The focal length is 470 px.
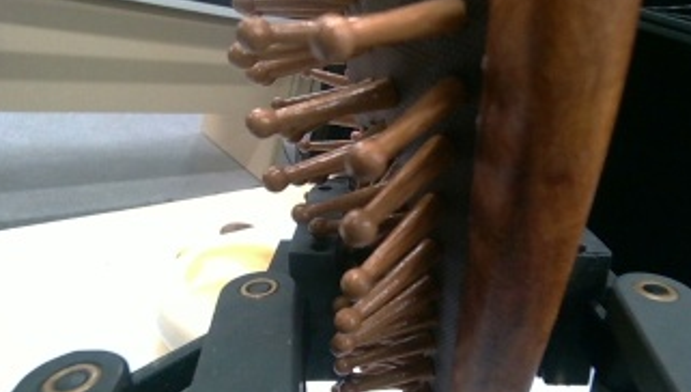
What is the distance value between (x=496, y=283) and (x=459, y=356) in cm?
1.8

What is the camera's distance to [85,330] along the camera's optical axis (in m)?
0.337

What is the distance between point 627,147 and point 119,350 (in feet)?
3.692

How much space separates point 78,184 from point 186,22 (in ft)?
2.253

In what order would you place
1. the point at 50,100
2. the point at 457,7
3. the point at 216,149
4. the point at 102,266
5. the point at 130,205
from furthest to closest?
the point at 216,149 > the point at 130,205 > the point at 50,100 > the point at 102,266 > the point at 457,7

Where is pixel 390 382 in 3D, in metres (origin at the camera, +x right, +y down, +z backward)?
(0.009, 0.035, -0.087)

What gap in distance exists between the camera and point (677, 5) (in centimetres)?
97.1

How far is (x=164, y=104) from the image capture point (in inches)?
63.61

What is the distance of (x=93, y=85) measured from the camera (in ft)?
4.749

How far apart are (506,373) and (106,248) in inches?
17.34

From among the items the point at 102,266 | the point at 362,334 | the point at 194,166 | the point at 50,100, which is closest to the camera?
the point at 362,334

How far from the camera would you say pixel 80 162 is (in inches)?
71.75

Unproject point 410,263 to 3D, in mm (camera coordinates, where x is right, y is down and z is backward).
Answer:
(11, 11, -74)

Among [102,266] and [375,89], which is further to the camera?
[102,266]

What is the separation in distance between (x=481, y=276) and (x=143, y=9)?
5.263 feet

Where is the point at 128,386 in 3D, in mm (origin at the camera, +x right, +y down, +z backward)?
(-28, 25, -62)

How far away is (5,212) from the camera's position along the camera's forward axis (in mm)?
1478

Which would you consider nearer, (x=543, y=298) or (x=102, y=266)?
(x=543, y=298)

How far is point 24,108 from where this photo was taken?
1363mm

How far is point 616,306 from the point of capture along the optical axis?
0.231 ft

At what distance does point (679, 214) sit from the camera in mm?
1010
